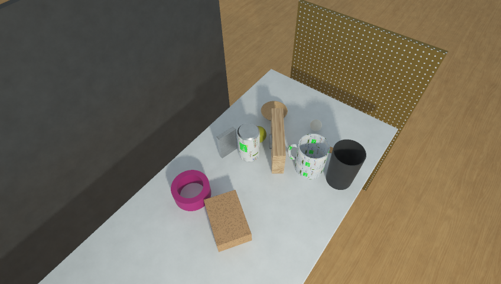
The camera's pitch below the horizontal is 53°.
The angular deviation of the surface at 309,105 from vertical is 90°.
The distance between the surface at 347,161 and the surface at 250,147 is 11.6 in.
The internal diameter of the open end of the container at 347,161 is 3.3 in.
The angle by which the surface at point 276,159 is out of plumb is 0°.
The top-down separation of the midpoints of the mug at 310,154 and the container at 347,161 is 3.8 in.
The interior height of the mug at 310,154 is 4.3 in.
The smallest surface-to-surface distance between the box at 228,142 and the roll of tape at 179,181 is 3.8 in.
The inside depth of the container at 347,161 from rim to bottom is 5.2 in.
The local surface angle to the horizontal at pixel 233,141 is 90°.
